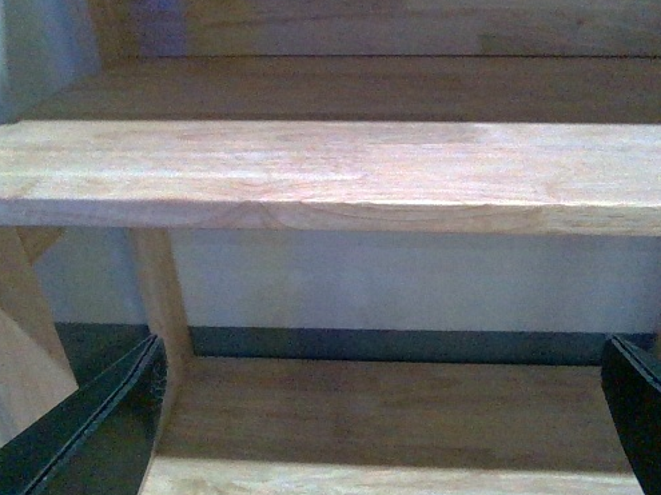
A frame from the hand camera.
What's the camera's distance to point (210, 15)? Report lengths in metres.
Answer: 0.48
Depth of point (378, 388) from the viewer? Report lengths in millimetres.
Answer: 657
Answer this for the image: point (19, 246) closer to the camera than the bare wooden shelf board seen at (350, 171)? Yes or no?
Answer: no
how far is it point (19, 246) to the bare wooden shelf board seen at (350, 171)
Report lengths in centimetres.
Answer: 22
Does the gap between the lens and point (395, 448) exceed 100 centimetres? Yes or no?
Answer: no
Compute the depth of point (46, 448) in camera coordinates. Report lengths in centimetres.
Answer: 7
